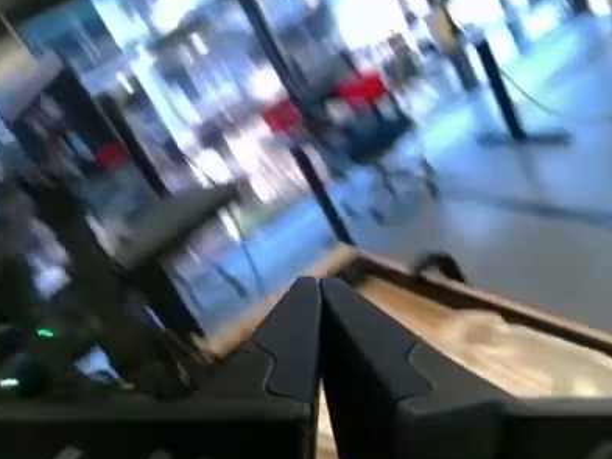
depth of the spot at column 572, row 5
450cm
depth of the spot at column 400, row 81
265cm
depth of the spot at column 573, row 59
423cm
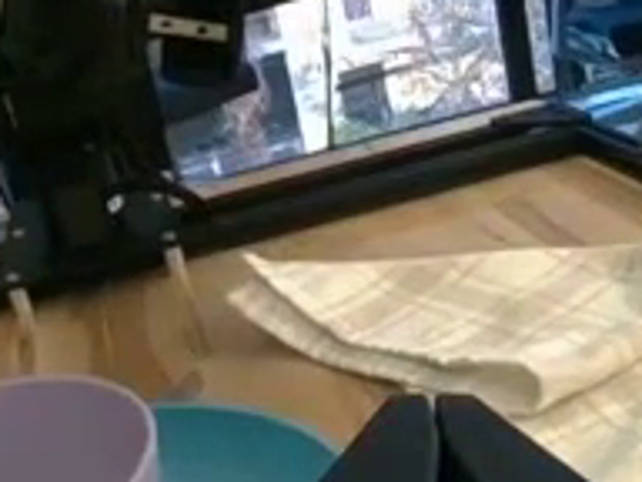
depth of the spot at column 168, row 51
61cm
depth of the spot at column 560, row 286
57cm
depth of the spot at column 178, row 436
47cm
